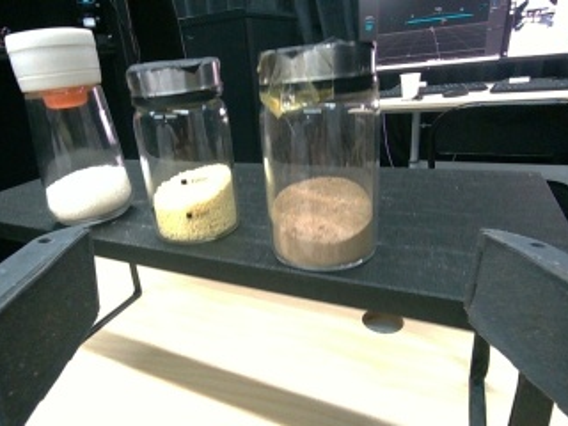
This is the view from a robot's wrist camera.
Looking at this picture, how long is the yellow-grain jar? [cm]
approximately 10.5cm
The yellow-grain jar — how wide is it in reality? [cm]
approximately 5.4cm
